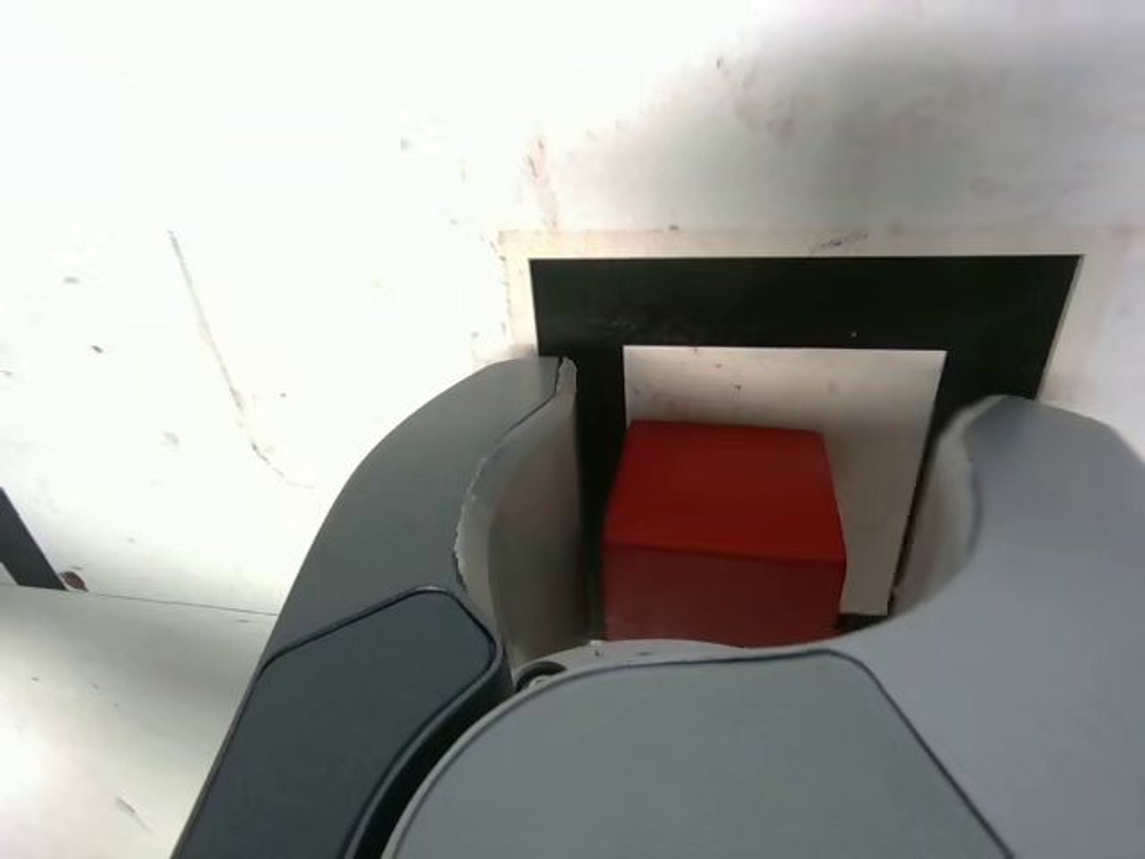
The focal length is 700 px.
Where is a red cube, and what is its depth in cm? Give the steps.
Location: (725, 550)
Edge pixels: (605, 529), (841, 539)
Size in the image = sqrt((841 - 605)**2 + (539 - 529)**2) = 236 px
Physical size ~ 3.9 cm
Distance = focal length * physical size / size in the image = 700 * 3.9 / 236 = 11.6 cm
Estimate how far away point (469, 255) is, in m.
0.14
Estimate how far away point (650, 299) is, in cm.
13.7
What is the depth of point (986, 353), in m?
0.13
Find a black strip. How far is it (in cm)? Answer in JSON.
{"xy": [29, 571], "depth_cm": 22.6}
